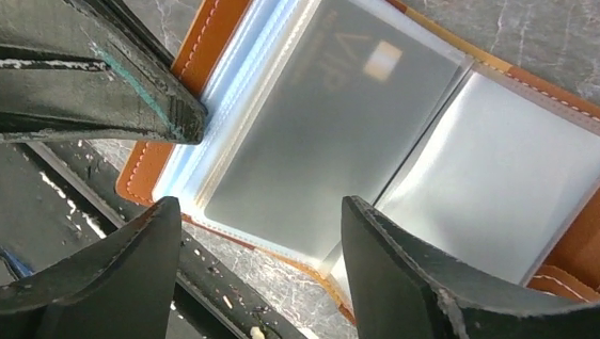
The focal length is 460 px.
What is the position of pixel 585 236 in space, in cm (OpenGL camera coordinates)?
(7.9, -1.8, -13.5)

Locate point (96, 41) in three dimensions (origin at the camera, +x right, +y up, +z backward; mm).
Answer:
(-58, 37, -126)

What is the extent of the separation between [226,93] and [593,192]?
103 mm

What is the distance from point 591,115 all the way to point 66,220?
0.251 metres

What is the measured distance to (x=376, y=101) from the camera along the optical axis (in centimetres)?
14.2

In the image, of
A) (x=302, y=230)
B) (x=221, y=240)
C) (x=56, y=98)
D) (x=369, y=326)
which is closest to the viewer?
(x=369, y=326)

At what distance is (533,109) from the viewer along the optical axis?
12.6 centimetres

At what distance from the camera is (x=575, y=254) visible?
0.445 feet

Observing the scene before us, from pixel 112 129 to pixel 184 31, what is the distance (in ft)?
0.297

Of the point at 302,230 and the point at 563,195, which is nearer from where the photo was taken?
the point at 563,195

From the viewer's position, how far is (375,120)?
14.5 centimetres

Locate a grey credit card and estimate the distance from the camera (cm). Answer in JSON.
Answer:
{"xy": [316, 131], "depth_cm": 14.6}

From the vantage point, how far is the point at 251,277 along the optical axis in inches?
7.94

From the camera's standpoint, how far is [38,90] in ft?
0.435

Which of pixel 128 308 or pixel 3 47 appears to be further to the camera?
pixel 3 47

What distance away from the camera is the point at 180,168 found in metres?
0.151

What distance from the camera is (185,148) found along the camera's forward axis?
0.488 feet

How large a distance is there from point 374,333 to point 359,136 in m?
0.062
